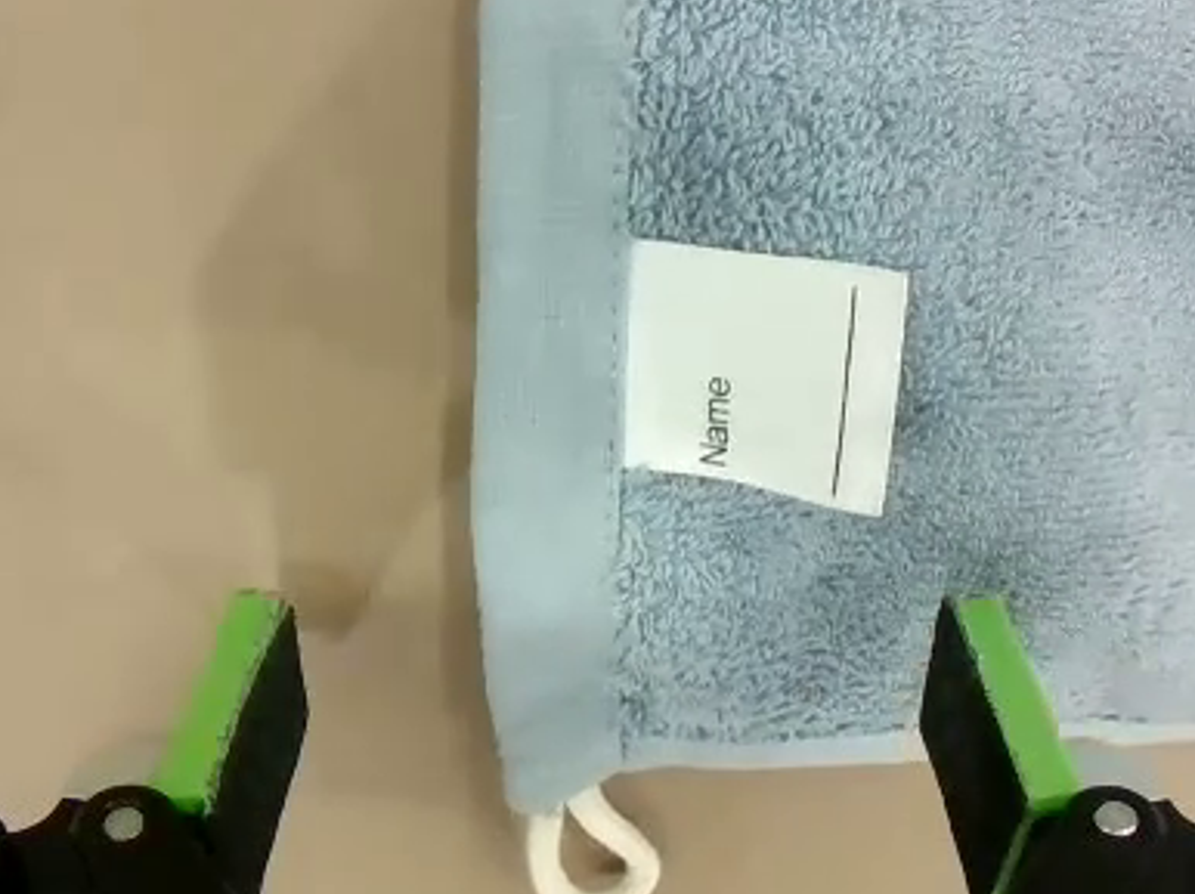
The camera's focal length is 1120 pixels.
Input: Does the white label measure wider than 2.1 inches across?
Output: no
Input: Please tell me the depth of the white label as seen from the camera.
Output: That's 5.5 inches.
